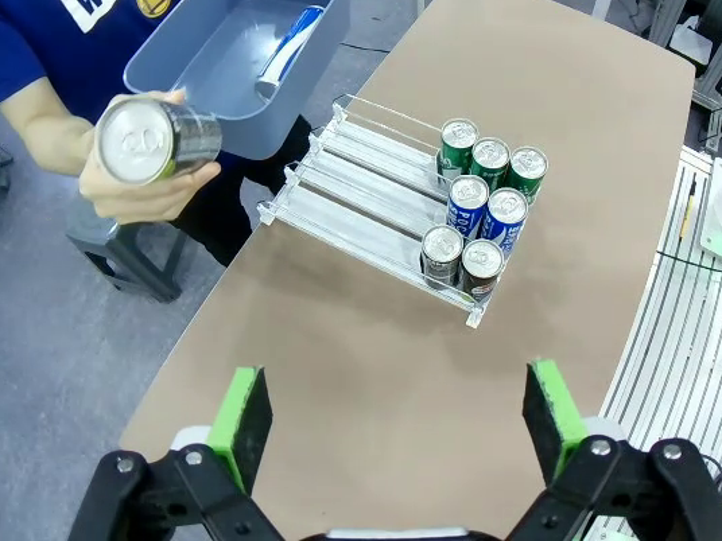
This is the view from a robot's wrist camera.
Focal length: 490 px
Operator: How broad is the dark can at pixel (481,257)? (Unit: cm)
Robot: 5.0 cm.
Operator: Please give distance of the dark can at pixel (481,257) from the blue can at pixel (505,217). (Unit: cm)
Robot: 5.9 cm.
